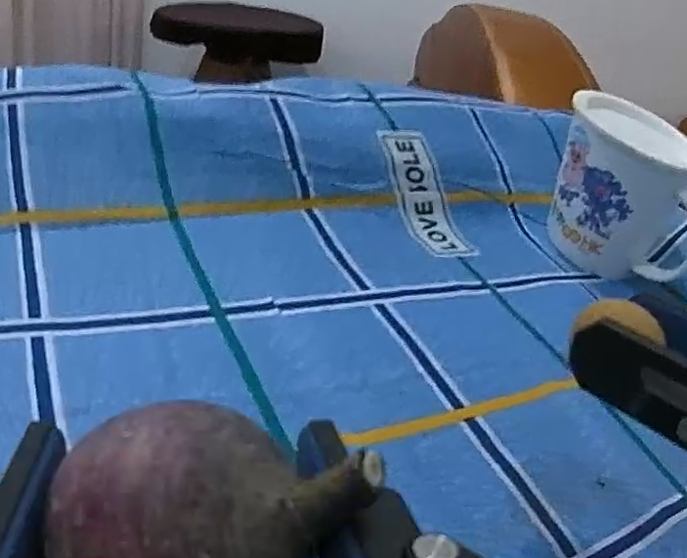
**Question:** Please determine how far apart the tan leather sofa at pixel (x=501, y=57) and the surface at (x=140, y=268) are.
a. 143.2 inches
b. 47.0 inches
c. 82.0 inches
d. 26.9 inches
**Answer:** b

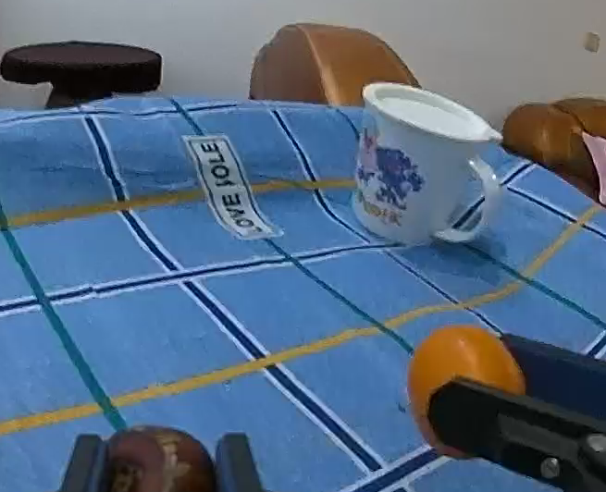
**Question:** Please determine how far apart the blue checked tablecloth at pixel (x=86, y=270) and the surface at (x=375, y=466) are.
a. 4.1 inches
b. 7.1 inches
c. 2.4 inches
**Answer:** b

